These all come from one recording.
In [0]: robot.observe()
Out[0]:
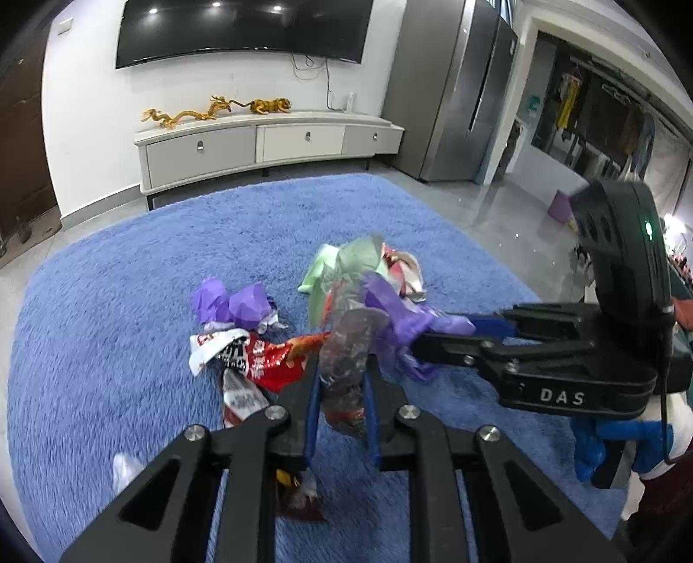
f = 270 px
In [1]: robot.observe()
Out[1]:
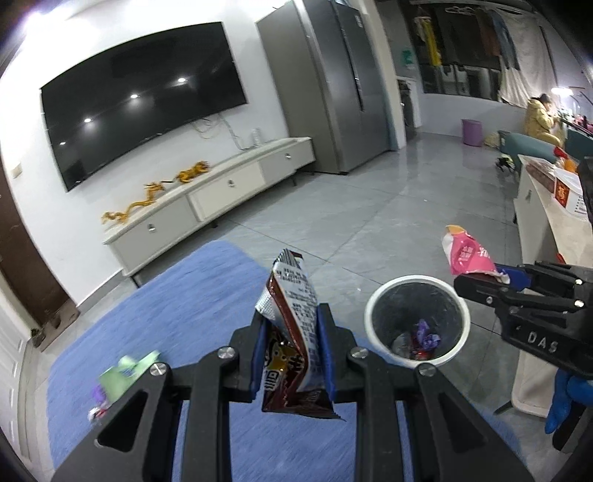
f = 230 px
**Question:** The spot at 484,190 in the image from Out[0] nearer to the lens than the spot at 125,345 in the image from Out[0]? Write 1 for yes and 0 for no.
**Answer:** 0

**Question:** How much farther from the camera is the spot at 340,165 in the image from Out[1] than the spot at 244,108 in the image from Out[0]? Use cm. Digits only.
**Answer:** 67

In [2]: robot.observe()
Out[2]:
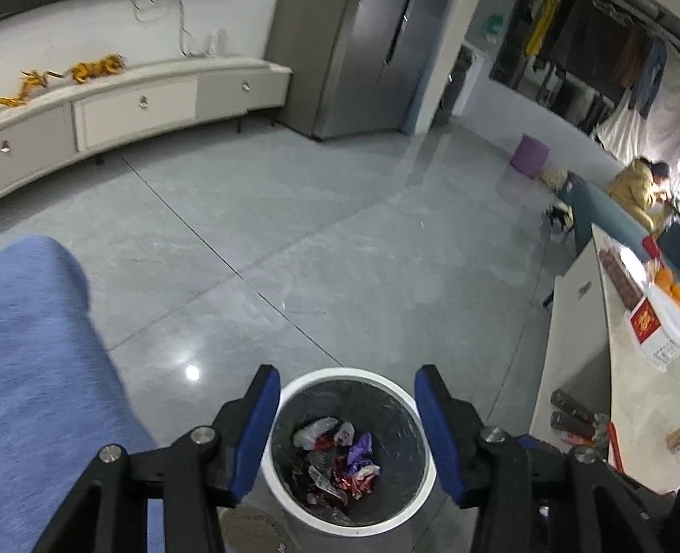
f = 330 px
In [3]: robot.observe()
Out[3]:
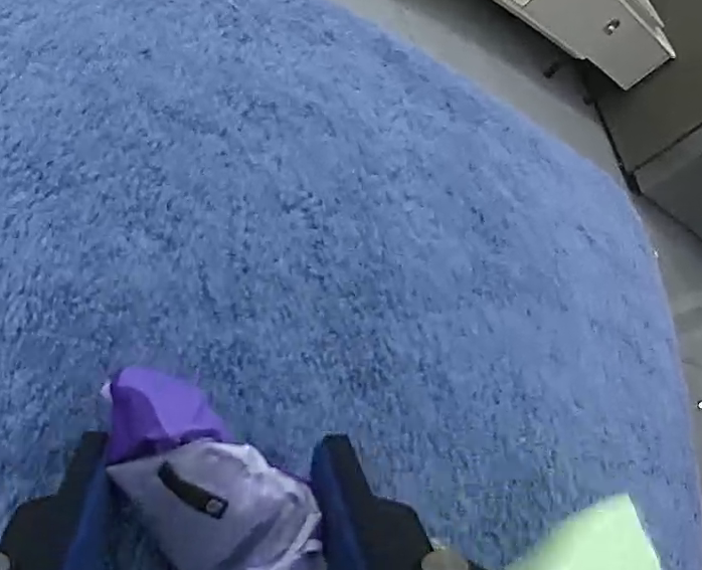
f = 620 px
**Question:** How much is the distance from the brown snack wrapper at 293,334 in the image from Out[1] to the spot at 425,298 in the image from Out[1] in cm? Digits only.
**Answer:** 56

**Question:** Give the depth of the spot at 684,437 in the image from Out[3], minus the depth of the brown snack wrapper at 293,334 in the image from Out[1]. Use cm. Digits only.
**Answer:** 22

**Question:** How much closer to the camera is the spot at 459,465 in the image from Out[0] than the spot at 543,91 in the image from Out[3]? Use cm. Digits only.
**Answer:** 163

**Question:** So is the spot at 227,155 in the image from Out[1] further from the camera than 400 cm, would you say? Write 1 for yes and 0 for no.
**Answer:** 0

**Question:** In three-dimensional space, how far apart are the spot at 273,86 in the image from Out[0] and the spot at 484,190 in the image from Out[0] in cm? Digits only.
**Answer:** 213

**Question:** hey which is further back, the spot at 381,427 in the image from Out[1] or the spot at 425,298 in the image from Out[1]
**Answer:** spot at 425,298 in the image from Out[1]

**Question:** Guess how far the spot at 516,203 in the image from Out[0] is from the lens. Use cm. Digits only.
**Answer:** 227

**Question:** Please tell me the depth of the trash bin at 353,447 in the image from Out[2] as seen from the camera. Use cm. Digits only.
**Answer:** 51

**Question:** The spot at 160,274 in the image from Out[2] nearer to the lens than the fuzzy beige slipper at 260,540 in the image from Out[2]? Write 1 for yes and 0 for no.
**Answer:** 0

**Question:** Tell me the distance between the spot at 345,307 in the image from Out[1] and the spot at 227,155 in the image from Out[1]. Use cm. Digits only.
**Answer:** 153

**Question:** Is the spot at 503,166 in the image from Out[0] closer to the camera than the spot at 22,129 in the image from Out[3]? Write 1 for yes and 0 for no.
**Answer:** 0

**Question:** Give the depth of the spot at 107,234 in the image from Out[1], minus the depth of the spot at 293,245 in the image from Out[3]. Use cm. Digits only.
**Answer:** 93

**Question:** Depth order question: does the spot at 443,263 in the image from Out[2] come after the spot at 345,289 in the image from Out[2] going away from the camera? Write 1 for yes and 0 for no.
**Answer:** 1

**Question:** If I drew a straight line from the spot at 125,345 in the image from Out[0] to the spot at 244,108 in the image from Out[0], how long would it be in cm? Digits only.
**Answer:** 155

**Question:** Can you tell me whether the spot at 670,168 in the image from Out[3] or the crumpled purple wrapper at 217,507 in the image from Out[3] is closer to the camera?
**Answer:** crumpled purple wrapper at 217,507 in the image from Out[3]

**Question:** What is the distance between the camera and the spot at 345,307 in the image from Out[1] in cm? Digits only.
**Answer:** 82

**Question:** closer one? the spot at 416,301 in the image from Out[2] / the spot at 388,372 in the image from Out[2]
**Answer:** spot at 388,372 in the image from Out[2]

